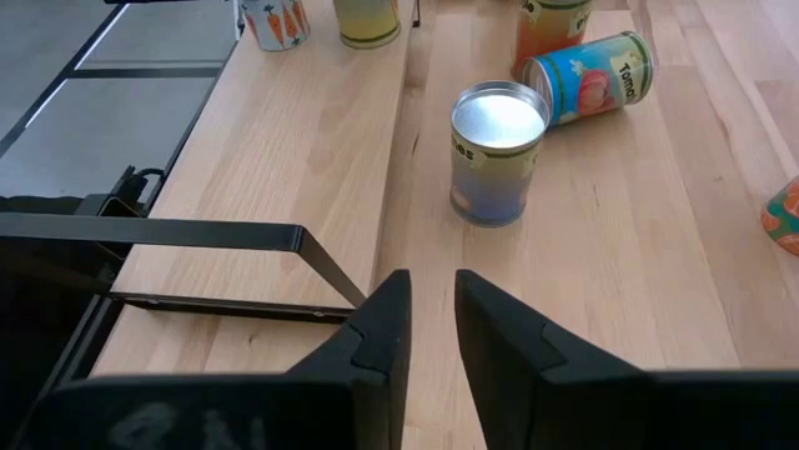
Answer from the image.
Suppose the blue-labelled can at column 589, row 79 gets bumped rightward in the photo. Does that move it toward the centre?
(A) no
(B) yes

(A) no

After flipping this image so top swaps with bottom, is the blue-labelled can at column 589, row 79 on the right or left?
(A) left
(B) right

(B) right

